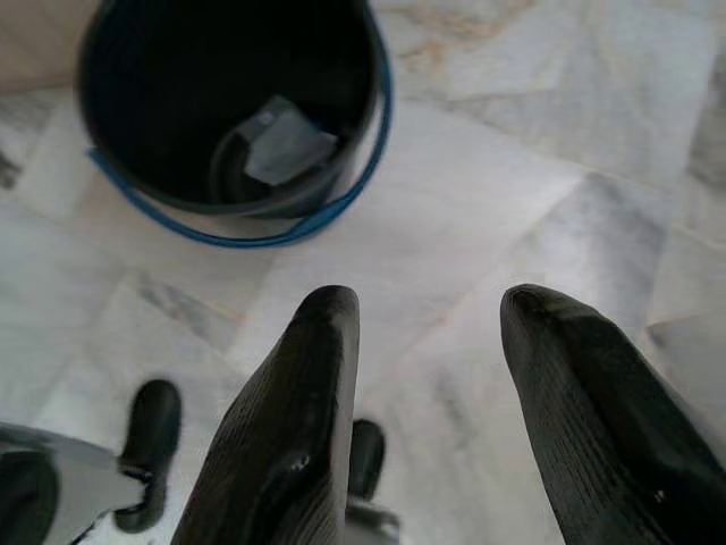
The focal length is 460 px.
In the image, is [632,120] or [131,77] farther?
[632,120]

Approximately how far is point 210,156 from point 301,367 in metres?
0.650

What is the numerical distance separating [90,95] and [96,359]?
0.407m

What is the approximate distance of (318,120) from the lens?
69.3cm

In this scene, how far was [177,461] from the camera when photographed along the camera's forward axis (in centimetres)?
64.9

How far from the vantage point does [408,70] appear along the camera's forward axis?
0.726 m

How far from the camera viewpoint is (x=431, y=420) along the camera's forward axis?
653 millimetres

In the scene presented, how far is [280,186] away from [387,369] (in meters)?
0.308

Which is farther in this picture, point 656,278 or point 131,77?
point 656,278

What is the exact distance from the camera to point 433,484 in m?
0.642

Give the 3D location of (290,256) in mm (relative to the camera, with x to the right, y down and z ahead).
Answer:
(-107, -19, 686)

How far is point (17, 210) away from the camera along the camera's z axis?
0.706 metres

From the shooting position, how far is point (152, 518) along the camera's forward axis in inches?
23.69

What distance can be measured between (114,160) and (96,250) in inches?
13.16

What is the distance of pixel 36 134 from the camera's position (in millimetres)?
725

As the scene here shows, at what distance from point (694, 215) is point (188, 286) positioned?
777mm

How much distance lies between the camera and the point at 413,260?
684 millimetres

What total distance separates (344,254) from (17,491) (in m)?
0.455

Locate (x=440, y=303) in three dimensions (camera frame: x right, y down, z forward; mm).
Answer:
(115, 52, 675)

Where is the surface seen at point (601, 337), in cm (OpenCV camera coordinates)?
(3.6, 1.0, 6.9)

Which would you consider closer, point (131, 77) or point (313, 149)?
point (131, 77)
